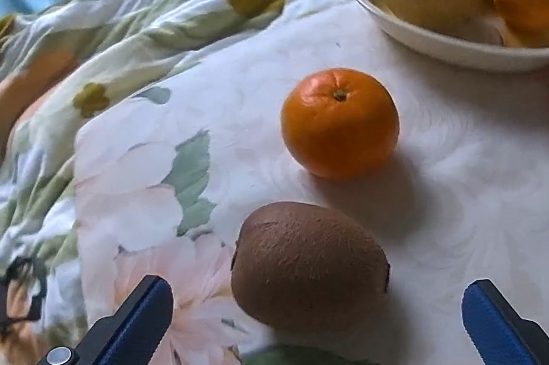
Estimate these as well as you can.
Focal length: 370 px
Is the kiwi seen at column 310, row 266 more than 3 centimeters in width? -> yep
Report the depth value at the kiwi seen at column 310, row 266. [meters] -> approximately 0.129 meters
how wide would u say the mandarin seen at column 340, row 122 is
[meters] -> approximately 0.055 meters
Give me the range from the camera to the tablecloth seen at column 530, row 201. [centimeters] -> approximately 16.8 centimeters
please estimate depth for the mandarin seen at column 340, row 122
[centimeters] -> approximately 15.9 centimeters
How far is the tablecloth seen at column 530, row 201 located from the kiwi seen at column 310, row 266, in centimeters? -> approximately 12.1 centimeters
